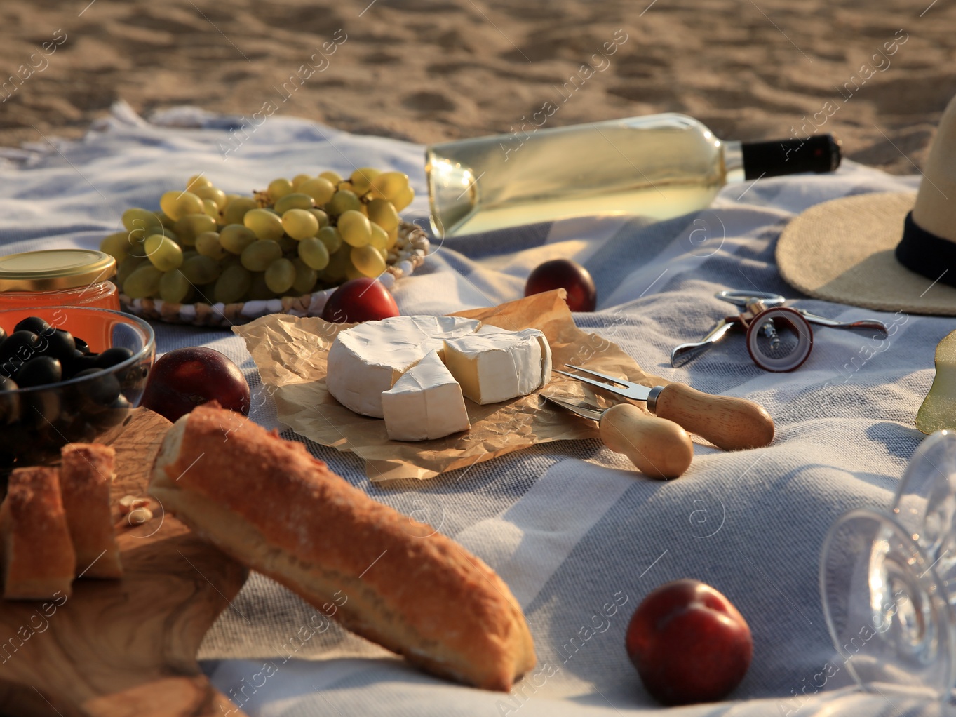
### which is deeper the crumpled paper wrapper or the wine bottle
wine bottle

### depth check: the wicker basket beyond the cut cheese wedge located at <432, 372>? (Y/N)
Y

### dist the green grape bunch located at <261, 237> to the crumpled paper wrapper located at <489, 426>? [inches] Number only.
9.6

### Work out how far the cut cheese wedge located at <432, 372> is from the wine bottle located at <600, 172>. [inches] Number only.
13.7

